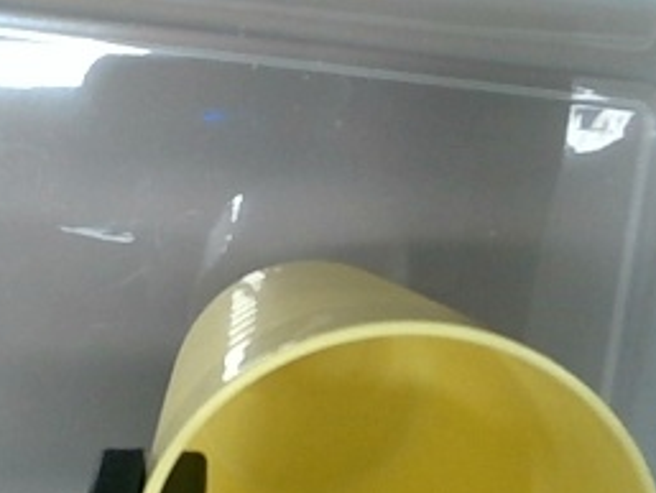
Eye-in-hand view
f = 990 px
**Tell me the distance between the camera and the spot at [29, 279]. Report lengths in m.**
The distance from the camera to the spot at [29, 279] comes out to 0.235 meters.

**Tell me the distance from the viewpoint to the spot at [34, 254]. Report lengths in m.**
Measured from the camera, the spot at [34, 254] is 0.234 meters away.

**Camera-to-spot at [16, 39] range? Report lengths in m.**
Looking through the camera, the spot at [16, 39] is about 0.225 meters away.

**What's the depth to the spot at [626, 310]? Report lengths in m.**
Seen from the camera, the spot at [626, 310] lies at a depth of 0.250 meters.

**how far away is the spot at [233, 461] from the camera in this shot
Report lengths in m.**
The spot at [233, 461] sits 0.228 meters from the camera.

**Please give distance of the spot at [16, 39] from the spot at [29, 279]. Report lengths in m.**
Between the spot at [16, 39] and the spot at [29, 279], the distance is 0.058 meters.

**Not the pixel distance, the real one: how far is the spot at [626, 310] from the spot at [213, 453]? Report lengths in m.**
The segment joining the spot at [626, 310] and the spot at [213, 453] has a length of 0.105 meters.

